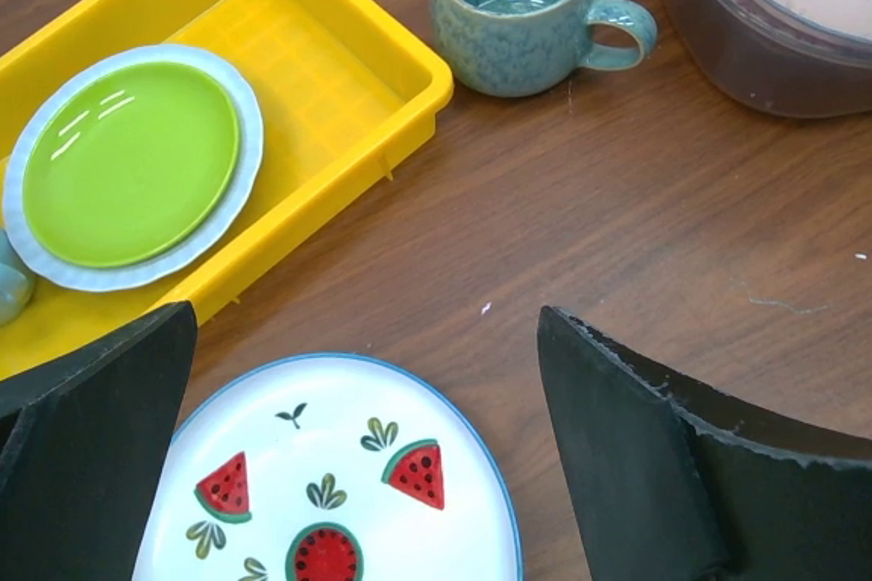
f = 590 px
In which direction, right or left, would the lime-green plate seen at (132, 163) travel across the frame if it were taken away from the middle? left
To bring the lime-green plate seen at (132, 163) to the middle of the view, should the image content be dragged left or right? right
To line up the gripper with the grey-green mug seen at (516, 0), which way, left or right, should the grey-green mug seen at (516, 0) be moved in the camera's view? left
